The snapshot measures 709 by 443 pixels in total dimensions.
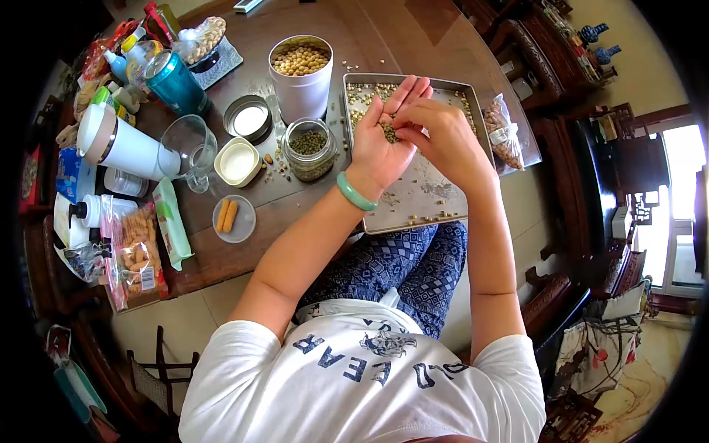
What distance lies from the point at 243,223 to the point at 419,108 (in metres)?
0.303

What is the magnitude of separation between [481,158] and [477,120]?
0.843ft

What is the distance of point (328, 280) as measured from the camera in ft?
1.673

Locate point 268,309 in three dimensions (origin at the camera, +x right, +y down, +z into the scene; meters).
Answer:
(-0.127, 0.116, 0.264)

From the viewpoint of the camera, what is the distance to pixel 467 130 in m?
0.218

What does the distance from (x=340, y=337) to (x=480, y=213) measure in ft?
0.767

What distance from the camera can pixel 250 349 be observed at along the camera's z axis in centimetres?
17.9

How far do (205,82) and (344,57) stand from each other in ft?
0.960

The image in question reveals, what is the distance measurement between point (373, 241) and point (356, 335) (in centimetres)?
26.7

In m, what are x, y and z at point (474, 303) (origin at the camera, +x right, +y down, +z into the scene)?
(0.189, 0.141, 0.338)

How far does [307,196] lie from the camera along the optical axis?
1.187 feet

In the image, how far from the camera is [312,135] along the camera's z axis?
326 mm

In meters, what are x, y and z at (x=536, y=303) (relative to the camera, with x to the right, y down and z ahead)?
(0.870, 0.419, 0.845)

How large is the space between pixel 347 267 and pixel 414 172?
25.8 centimetres

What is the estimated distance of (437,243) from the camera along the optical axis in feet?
1.807

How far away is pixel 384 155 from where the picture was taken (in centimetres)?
28.1

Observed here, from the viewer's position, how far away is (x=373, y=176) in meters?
0.280

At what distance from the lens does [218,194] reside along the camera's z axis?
34.6 centimetres
